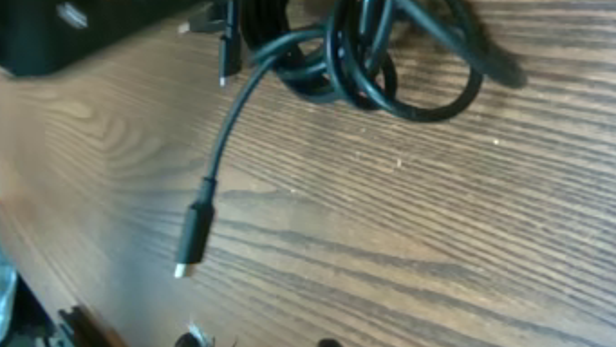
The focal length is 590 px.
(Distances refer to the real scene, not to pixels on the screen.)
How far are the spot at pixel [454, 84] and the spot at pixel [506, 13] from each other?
About 2.9 cm
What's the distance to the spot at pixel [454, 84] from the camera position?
About 20.4 cm
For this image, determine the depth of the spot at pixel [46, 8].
About 17.3 cm
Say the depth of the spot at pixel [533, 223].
About 18.8 cm
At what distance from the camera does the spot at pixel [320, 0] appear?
About 25.0 cm
